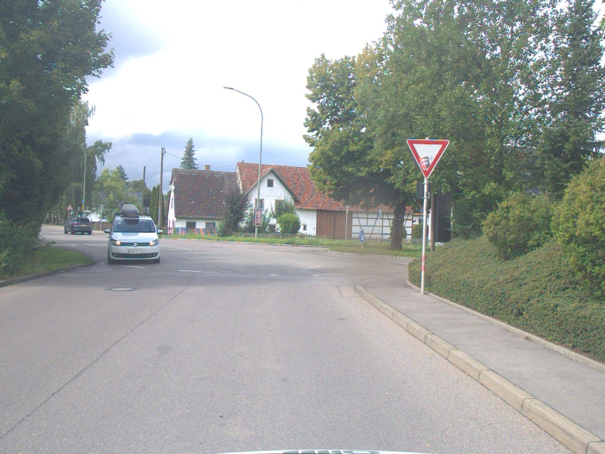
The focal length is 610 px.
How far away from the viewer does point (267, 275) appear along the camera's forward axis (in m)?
17.5

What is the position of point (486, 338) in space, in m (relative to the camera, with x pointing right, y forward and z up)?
(2.28, 7.61, -1.32)

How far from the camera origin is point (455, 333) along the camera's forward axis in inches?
315

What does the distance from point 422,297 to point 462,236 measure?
3.01 meters

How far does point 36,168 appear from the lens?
60.6ft

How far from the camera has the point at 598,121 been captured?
11310mm

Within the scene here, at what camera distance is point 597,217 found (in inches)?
248

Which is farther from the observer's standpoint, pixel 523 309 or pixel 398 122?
pixel 398 122

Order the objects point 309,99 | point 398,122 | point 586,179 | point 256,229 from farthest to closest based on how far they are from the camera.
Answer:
point 256,229 → point 309,99 → point 398,122 → point 586,179

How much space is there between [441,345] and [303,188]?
62896mm

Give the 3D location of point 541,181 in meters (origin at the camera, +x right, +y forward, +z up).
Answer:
(4.62, 11.82, 0.83)

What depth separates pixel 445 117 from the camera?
496 inches

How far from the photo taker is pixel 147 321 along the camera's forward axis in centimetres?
943

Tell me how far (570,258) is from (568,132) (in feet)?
17.1

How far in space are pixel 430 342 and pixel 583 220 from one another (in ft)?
7.88

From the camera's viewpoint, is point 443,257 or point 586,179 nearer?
point 586,179

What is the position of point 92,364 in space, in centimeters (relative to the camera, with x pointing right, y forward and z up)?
(-225, 652, -141)

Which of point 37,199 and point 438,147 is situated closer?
point 438,147

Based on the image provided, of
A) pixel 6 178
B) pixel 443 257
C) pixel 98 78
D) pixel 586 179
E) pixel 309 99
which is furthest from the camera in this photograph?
pixel 309 99

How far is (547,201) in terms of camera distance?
9692mm

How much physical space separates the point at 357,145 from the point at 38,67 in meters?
17.6

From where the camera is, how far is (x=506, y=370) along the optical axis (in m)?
6.08

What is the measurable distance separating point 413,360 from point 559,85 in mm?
7311
